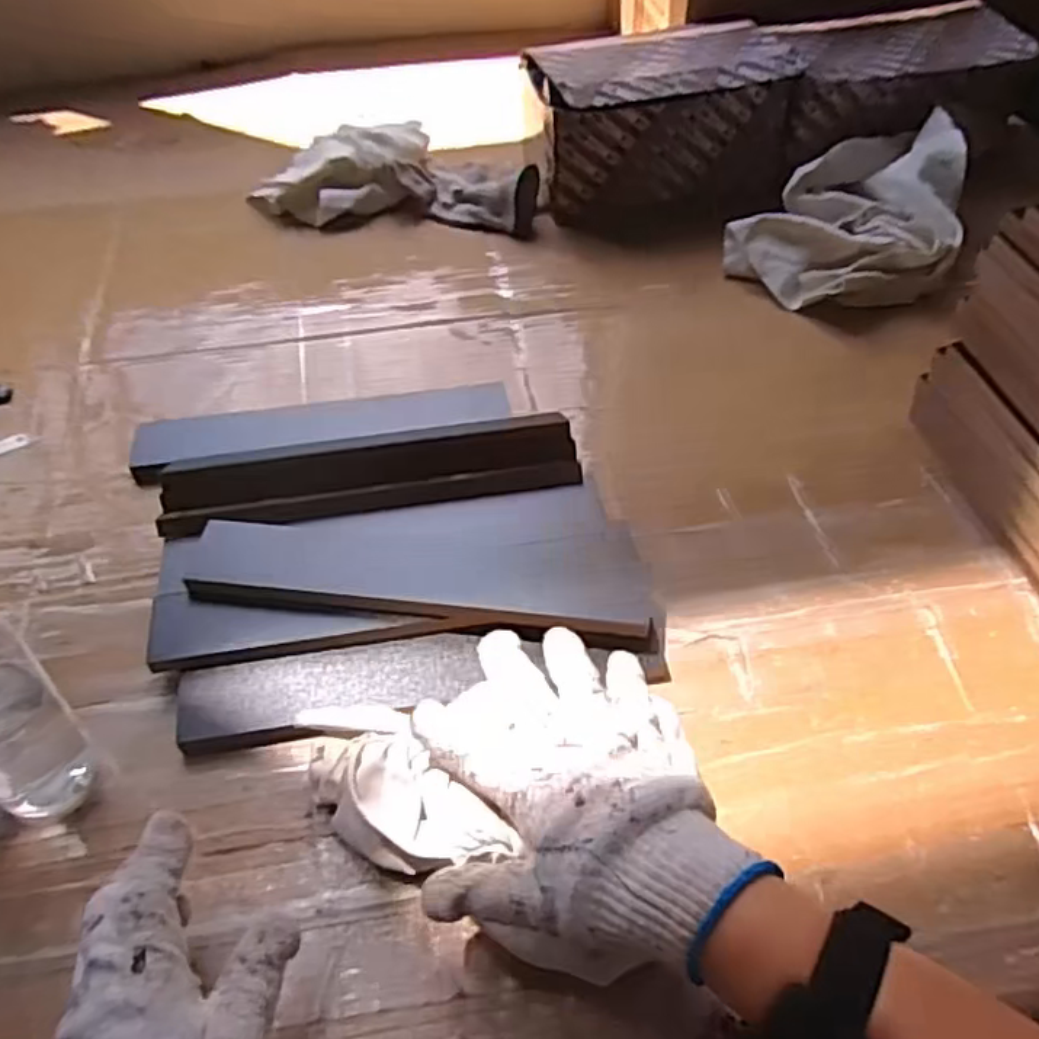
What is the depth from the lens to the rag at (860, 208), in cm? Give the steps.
Opposite edges: (723, 267), (966, 178)
Actual size across the view ~ 23.4 cm
Size in the image = sqrt((966 - 723)**2 + (267 - 178)**2) = 259 px
Focal length ~ 850 px
Distance from the camera = focal length * actual size / size in the image = 850 * 23.4 / 259 = 76.8 cm
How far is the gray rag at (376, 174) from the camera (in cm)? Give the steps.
Opposite edges: (250, 192), (541, 206)
Actual size across the view ~ 29.6 cm
Size in the image = sqrt((541 - 250)**2 + (206 - 192)**2) = 291 px
Distance from the camera = focal length * actual size / size in the image = 850 * 29.6 / 291 = 86.5 cm
